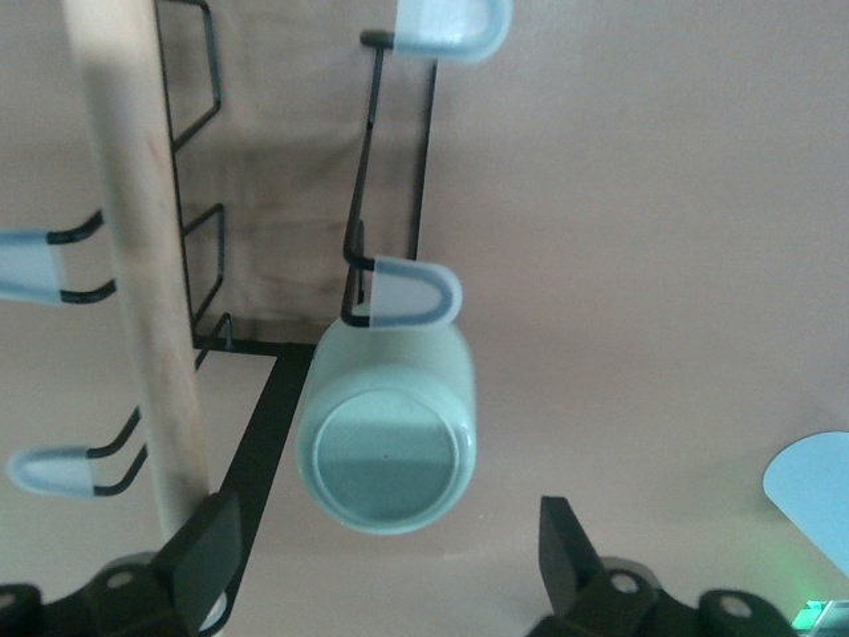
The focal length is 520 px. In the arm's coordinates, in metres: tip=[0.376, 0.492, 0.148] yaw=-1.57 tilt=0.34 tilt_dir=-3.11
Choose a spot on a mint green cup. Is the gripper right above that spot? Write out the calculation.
Mint green cup: pixel (388, 431)
Spot straight below the gripper: (395, 469)
Offset right in the picture ≈ -0.002 m
Offset up in the picture ≈ 0.014 m
Picture right, in the arm's axes = (cos(yaw), sin(yaw)) = (cos(-1.57), sin(-1.57)) = (0.001, -1.000)
Picture up, in the arm's axes = (-sin(yaw), cos(yaw)) = (1.000, 0.001)
Move = offset right * picture right + offset up * picture up = -0.002 * (0.001, -1.000) + 0.014 * (1.000, 0.001) = (0.014, 0.002) m
Goal = tip + move = (0.376, 0.492) + (0.014, 0.002) = (0.390, 0.494) m
Distance to move = sqrt(0.014^2 + 0.002^2) = 0.014 m
Lined up (within 0.02 m)? 0.014 < 0.02, so yes
